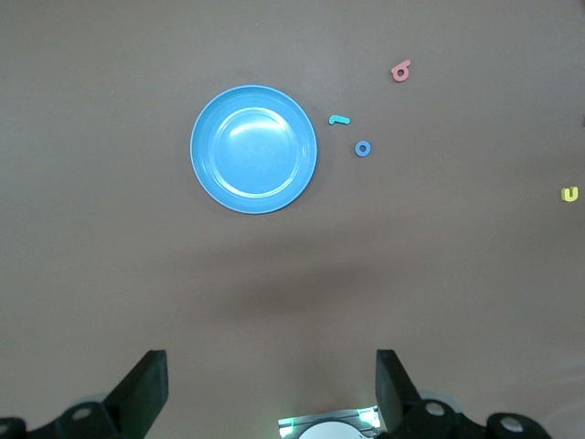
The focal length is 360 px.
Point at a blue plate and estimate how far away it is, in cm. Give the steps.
Pixel: (252, 137)
Opposite edges: (254, 85), (254, 213)
Apparent span = 213 - 85 = 128 px
Real span ~ 19.7 cm
Distance from the camera = focal length * real span / apparent span = 360 * 19.7 / 128 = 55.4 cm
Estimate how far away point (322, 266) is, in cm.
61.5
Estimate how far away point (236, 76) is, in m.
0.553
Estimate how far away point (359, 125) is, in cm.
57.3
